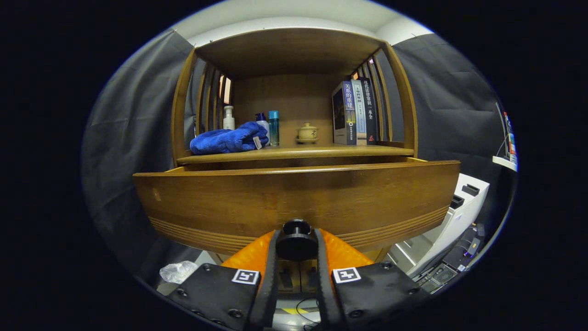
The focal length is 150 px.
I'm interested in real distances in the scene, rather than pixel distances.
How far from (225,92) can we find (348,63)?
1.725 ft

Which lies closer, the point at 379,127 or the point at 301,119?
the point at 379,127

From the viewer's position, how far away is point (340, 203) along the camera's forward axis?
0.16m

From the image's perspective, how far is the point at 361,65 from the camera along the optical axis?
42.0 centimetres

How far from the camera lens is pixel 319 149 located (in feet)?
0.92

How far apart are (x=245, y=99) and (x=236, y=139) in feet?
1.37

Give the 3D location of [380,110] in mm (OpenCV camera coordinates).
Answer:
(262, -222, 390)

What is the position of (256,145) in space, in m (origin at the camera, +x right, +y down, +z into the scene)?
(-0.105, -0.075, 0.362)

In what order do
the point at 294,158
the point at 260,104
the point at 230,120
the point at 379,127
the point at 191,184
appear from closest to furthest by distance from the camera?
the point at 191,184
the point at 294,158
the point at 379,127
the point at 230,120
the point at 260,104

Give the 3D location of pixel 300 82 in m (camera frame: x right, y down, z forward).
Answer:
(0.012, -0.455, 0.562)

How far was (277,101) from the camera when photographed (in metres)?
0.58

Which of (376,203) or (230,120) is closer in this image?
(376,203)

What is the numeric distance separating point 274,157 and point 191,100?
47.79 inches

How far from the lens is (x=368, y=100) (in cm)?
40.4

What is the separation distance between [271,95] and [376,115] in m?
0.44

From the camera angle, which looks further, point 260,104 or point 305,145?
point 260,104

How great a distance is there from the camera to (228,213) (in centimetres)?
16.2

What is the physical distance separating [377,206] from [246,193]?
154mm

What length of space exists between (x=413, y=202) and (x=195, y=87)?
153.6 cm

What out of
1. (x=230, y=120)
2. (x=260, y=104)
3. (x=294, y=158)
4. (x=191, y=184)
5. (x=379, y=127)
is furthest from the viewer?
(x=260, y=104)

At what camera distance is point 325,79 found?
1.831ft

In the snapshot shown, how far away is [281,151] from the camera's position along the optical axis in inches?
11.74

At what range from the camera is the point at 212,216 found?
0.534 feet
